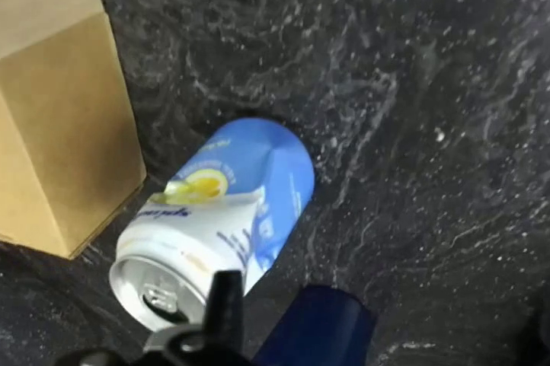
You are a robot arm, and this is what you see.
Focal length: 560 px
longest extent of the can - 12.2 cm.
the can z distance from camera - 24.2 cm.
